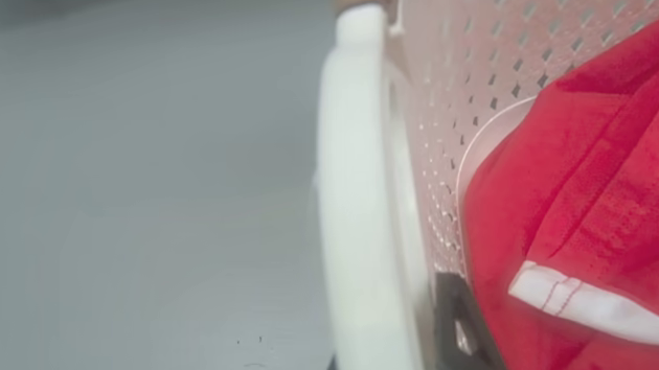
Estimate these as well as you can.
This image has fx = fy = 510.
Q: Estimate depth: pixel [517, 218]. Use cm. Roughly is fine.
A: Around 18 centimetres.
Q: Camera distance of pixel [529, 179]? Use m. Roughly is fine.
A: Around 0.19 metres.
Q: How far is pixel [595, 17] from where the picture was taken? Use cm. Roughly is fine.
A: Around 17 centimetres.
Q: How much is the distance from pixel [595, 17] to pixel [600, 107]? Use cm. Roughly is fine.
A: Around 3 centimetres.
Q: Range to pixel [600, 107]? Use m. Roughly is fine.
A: Around 0.18 metres.
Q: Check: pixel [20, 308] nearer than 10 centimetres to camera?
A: Nope.
